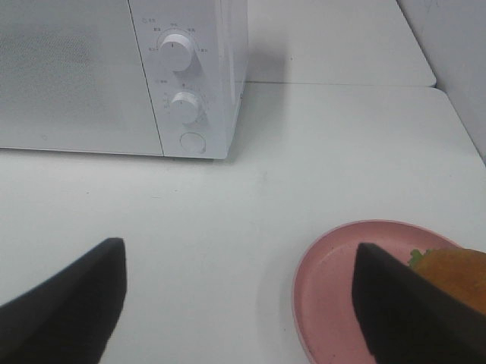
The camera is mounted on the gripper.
the white dial at <186, 109> depth along approach from fingertips (centimetres): 36.5
closer to gripper tips (the pink plate at <326, 322>, the round button at <176, 47>): pink plate
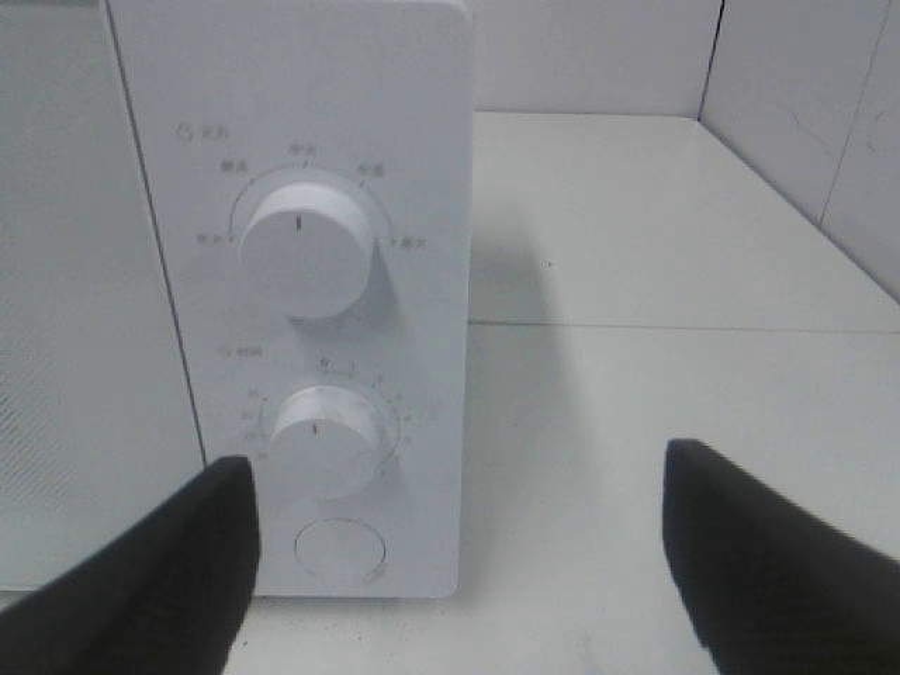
the round button at <339, 549> depth along approach from fingertips (centimetres): 13.3
